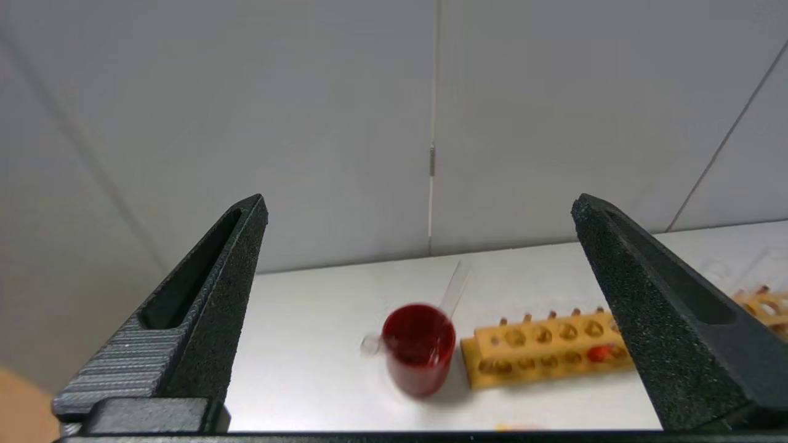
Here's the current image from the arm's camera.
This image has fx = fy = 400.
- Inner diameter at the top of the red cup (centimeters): 7.5
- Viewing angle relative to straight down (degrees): 45
